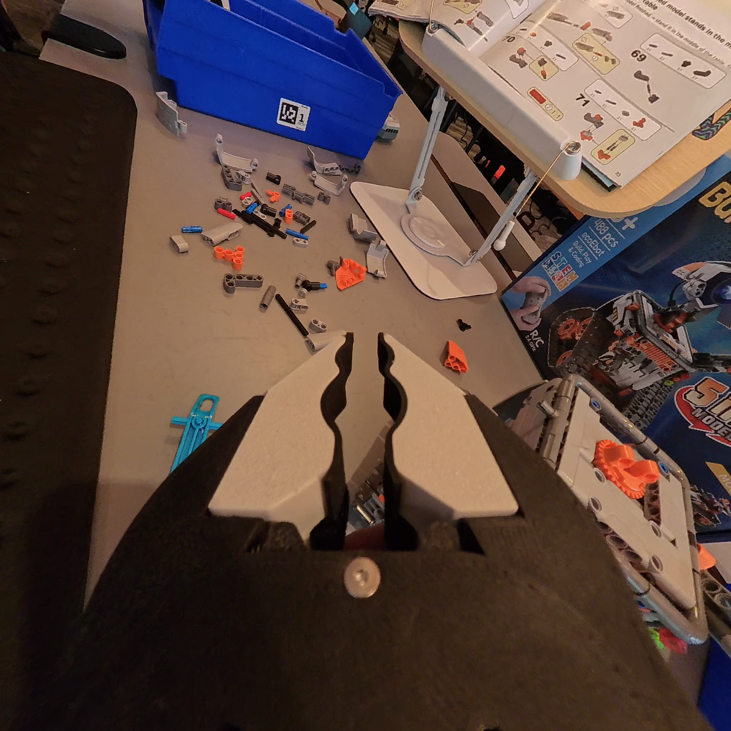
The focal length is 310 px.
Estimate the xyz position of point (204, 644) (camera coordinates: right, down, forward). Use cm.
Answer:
(-2.2, 3.9, 4.2)

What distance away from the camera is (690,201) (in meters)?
0.274

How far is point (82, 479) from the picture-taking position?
145 millimetres

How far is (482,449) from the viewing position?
7.7cm

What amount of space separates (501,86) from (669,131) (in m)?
0.143

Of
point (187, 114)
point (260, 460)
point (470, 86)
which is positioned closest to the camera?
point (260, 460)

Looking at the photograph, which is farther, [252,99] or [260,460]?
[252,99]

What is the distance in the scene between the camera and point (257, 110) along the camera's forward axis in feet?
1.293

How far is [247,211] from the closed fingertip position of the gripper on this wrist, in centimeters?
23.9

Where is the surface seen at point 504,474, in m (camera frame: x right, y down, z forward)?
(0.032, 0.025, 0.071)

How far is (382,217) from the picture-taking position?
1.388ft

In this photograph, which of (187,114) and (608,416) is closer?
(608,416)

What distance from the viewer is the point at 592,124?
0.878 ft

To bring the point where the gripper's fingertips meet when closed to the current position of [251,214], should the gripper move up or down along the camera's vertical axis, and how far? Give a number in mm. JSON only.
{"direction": "up", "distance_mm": 137}

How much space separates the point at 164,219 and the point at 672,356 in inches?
18.29

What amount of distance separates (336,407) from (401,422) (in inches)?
1.08

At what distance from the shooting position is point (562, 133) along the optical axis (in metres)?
0.262

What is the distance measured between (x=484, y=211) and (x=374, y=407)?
0.552m

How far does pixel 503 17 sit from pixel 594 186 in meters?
0.186

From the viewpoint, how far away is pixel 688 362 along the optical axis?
266 mm

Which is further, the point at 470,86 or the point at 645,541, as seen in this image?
the point at 470,86

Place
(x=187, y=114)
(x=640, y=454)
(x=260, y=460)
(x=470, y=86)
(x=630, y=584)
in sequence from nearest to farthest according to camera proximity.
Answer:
1. (x=260, y=460)
2. (x=630, y=584)
3. (x=640, y=454)
4. (x=470, y=86)
5. (x=187, y=114)

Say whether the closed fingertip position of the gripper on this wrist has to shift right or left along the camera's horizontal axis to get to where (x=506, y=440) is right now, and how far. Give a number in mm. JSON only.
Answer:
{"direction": "right", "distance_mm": 36}

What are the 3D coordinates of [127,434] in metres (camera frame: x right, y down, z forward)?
(-0.134, 0.039, 0.173)

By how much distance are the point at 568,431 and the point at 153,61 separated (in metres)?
0.614

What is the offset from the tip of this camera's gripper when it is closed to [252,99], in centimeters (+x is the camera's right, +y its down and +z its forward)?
(-14.2, -31.6, 23.0)

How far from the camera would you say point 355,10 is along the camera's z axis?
1.170 meters
